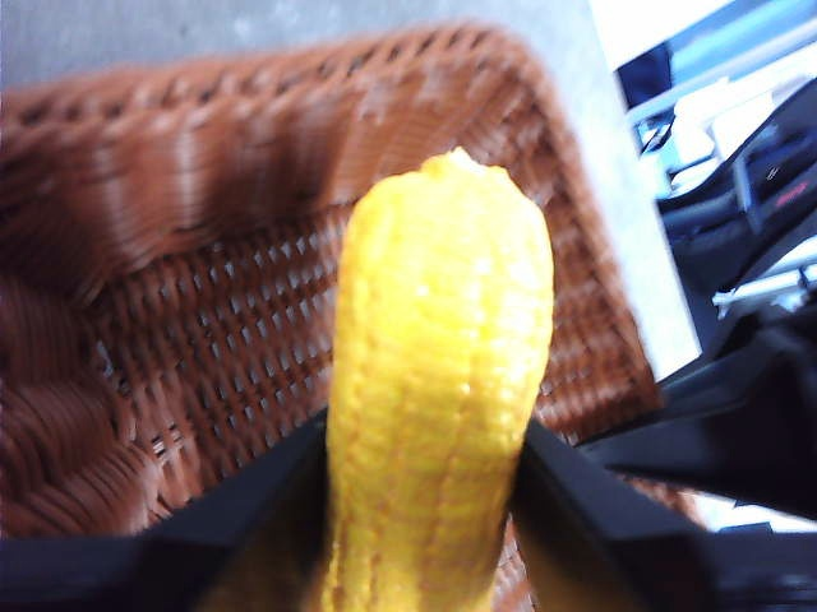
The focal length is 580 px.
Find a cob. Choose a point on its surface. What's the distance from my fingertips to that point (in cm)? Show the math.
Where the fingertips would meet: at (418, 423), depth ~ 13.3 cm
Cob: at (434, 384), depth ~ 11.1 cm
Ahead = object depth - fingertip depth = 11.1 - 13.3 = -2.2 cm
Right of the fingertips ~ 0.3 cm
Down from the fingertips ~ -1.2 cm
Total distance = sqrt(ahead**2 + right**2 + down**2) = sqrt((-2.2)**2 + 0.3**2 + (-1.2)**2) = 2.5 cm
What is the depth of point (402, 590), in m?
0.12
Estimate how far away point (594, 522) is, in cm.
9.8
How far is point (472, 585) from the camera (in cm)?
12.7
